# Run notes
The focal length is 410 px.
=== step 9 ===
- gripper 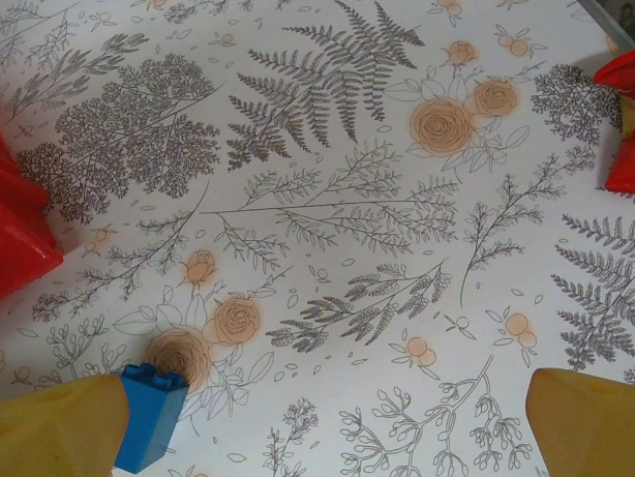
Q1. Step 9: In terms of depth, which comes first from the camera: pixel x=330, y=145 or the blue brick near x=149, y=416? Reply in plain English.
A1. The blue brick near x=149, y=416 is closest.

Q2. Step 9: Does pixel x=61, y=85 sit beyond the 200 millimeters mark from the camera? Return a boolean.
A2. true

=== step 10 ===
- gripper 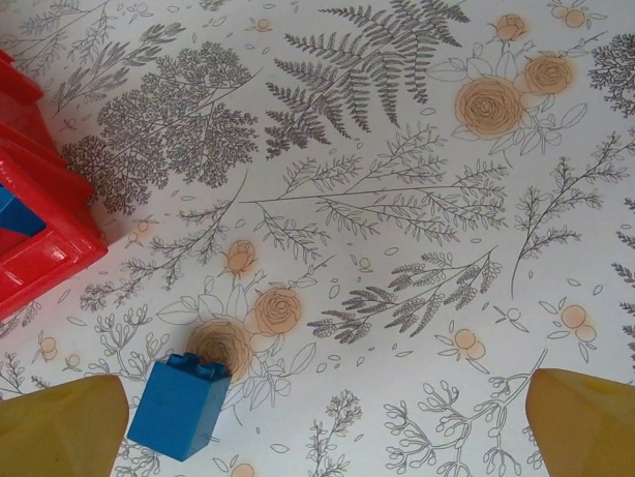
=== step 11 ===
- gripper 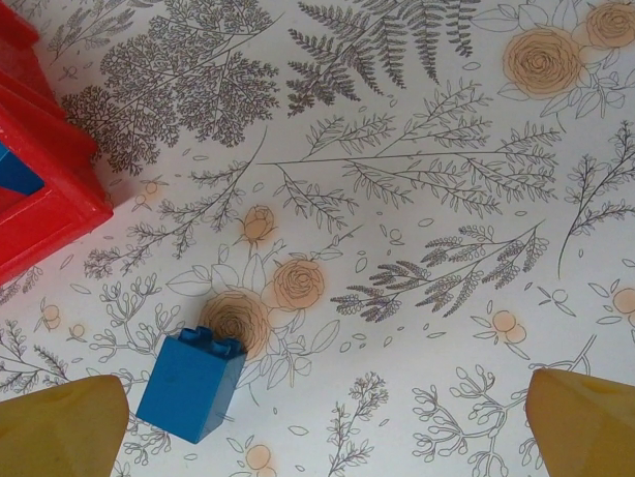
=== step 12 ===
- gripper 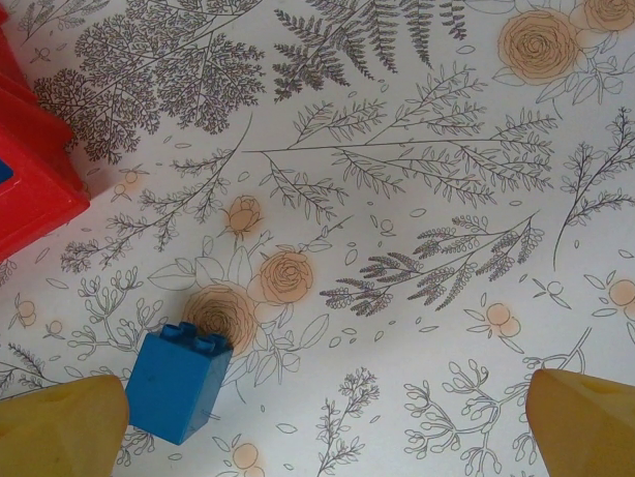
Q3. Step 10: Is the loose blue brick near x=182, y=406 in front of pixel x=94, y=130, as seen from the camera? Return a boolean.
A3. true

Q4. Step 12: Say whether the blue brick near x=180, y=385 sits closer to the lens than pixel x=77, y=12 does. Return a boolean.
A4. true

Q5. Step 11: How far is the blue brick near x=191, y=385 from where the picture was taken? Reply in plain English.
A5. 180 millimeters, roughly.

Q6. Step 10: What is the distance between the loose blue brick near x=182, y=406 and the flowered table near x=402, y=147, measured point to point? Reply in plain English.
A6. I'd say 186 millimeters.

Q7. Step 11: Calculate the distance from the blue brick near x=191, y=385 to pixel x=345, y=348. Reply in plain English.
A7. They're about 75 millimeters apart.

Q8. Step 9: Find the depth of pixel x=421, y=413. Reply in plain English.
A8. Its depth is about 216 millimeters.

